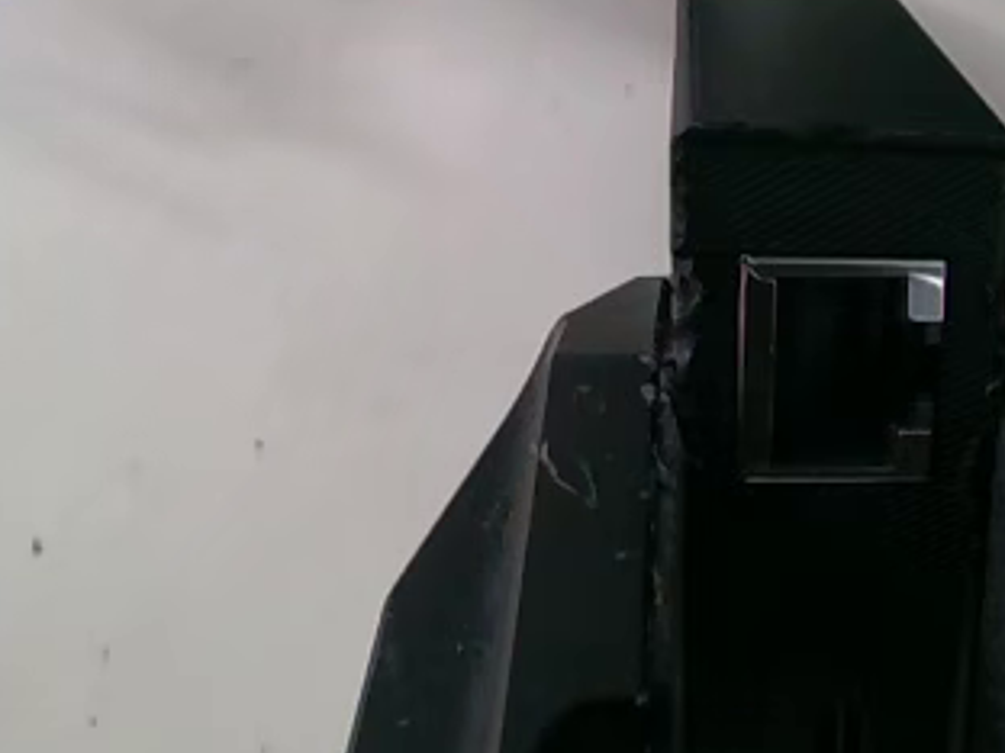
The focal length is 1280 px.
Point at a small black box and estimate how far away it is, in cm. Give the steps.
Location: (845, 178)
Opposite edges: (676, 455), (985, 467)
Size in the image = √((985 − 676)² + (467 − 455)²) = 309 px
Actual size ≈ 1.9 cm
Depth = focal length × actual size ÷ size in the image = 1280 × 1.9 ÷ 309 = 7.9 cm
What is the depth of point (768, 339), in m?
0.07
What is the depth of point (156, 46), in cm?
27.4
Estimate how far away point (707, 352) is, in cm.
7.5
